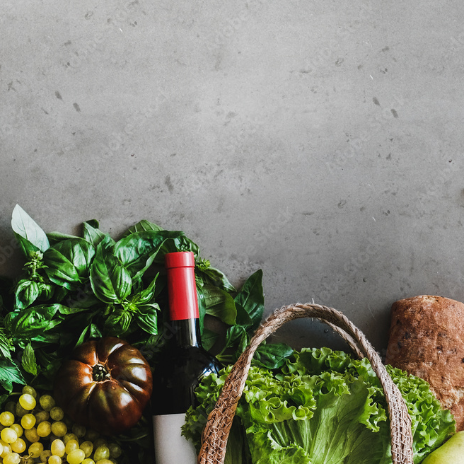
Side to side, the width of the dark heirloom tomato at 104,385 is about 3.6 inches.
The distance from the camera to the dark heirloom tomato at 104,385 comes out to 32.1 inches.
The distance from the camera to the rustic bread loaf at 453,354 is 34.5 inches.
